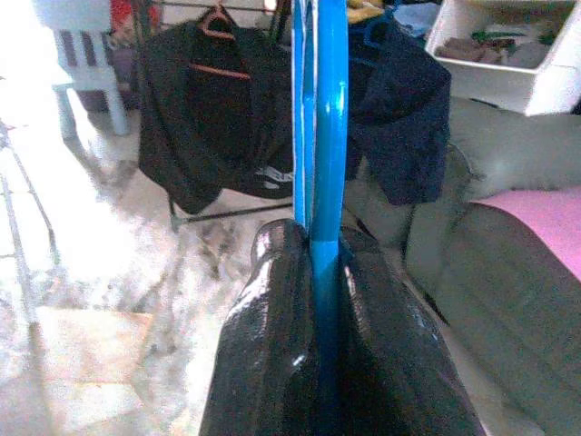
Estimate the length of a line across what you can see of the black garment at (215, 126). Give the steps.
Real span ~ 35.8 cm
Opposite edges: (215, 38), (215, 198)
Apparent span = 198 - 38 = 160 px
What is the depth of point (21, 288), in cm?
88.9
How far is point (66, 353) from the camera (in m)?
0.854
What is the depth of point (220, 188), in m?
0.874
